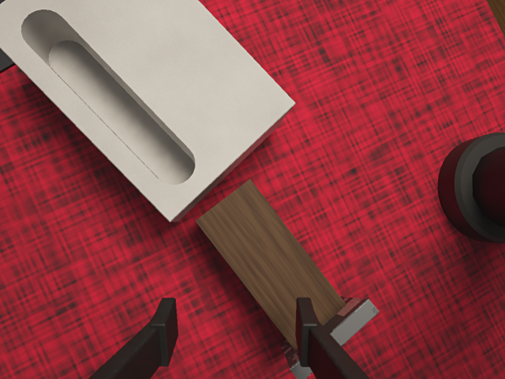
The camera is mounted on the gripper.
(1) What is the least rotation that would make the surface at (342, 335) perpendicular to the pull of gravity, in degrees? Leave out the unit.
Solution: 14
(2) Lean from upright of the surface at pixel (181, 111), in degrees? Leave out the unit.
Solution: 90
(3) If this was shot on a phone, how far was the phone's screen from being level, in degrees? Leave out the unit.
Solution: 9
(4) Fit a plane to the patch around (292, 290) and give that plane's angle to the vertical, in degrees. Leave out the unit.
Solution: 90
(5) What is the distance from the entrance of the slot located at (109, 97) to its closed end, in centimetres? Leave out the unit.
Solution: 3
